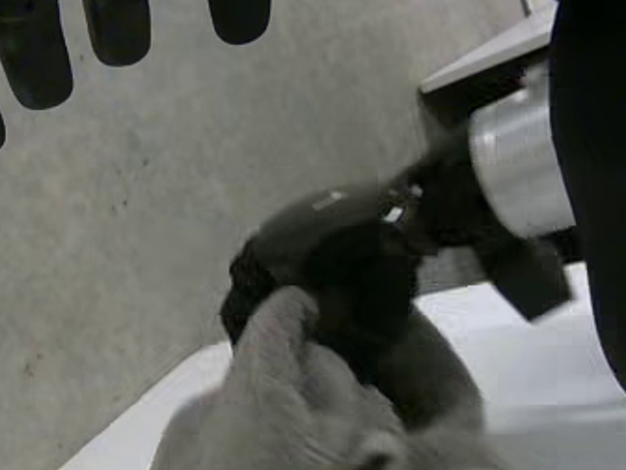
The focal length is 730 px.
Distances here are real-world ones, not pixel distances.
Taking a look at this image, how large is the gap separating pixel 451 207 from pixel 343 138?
1.073 m

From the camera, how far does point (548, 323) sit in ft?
1.928

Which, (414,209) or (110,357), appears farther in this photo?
(110,357)

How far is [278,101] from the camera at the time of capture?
1250 millimetres

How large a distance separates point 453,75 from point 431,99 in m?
0.079

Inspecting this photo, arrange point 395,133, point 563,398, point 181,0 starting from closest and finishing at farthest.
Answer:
point 563,398
point 181,0
point 395,133

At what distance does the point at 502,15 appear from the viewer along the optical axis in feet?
7.940

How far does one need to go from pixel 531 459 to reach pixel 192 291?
620 millimetres

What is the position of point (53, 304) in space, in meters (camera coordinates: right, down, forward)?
(-0.285, 0.076, 0.780)

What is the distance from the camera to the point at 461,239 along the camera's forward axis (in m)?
0.347

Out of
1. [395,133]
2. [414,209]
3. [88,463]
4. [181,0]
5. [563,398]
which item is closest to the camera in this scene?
[414,209]

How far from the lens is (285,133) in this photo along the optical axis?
124.4 cm

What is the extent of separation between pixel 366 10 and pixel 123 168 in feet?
2.832

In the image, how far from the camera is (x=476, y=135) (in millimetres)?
332

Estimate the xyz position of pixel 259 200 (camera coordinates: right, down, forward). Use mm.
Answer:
(-83, -51, 1140)

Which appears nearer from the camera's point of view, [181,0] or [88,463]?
[88,463]

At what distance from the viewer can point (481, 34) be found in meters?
2.221

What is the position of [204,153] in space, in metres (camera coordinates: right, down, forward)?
(-0.157, -0.114, 1.055)

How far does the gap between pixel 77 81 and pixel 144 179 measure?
14.3 cm

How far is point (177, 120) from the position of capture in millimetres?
1027

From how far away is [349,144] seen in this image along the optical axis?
4.656ft

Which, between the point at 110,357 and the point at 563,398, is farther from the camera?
the point at 110,357

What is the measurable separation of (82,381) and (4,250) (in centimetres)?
16.5
